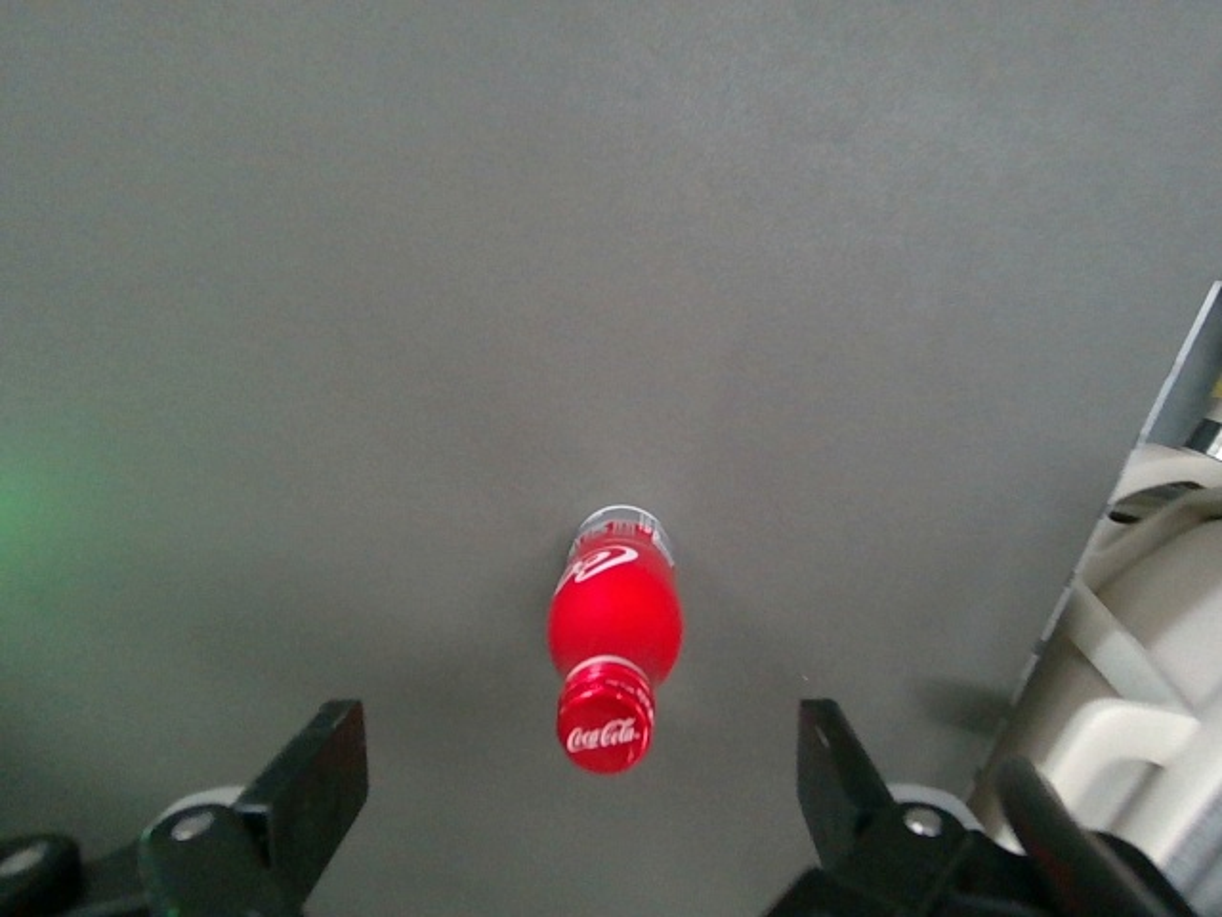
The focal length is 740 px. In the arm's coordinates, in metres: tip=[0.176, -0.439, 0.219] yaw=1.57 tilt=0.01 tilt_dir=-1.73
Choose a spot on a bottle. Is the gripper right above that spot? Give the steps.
Bottle: at (617, 619)
Spot straight below the gripper: (597, 558)
Offset right in the picture ≈ 0.008 m
Offset up in the picture ≈ -0.011 m
Picture right, in the arm's axes = (cos(yaw), sin(yaw)) = (cos(1.57), sin(1.57)) = (0.001, 1.000)
Picture up, in the arm's axes = (-sin(yaw), cos(yaw)) = (-1.000, 0.001)
Move = offset right × picture right + offset up × picture up = 0.008 × (0.001, 1.000) + (-0.011) × (-1.000, 0.001) = (0.011, 0.008) m
Target = tip + move = (0.176, -0.439) + (0.011, 0.008) = (0.187, -0.431) m
Length of the move = √(0.011² + 0.008²) = 0.014 m
Lined up (within 0.02 m)? 0.014 < 0.02, so yes
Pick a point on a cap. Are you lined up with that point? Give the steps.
Cap: at (604, 715)
Spot straight below the gripper: (597, 558)
Offset right in the picture ≈ 0.004 m
Offset up in the picture ≈ -0.022 m
Picture right, in the arm's axes = (cos(yaw), sin(yaw)) = (cos(1.57), sin(1.57)) = (0.001, 1.000)
Picture up, in the arm's axes = (-sin(yaw), cos(yaw)) = (-1.000, 0.001)
Move = offset right × picture right + offset up × picture up = 0.004 × (0.001, 1.000) + (-0.022) × (-1.000, 0.001) = (0.022, 0.004) m
Target = tip + move = (0.176, -0.439) + (0.022, 0.004) = (0.198, -0.435) m
Length of the move = √(0.022² + 0.004²) = 0.022 m
Lined up (within 0.02 m)? 0.022 ≥ 0.02, so no
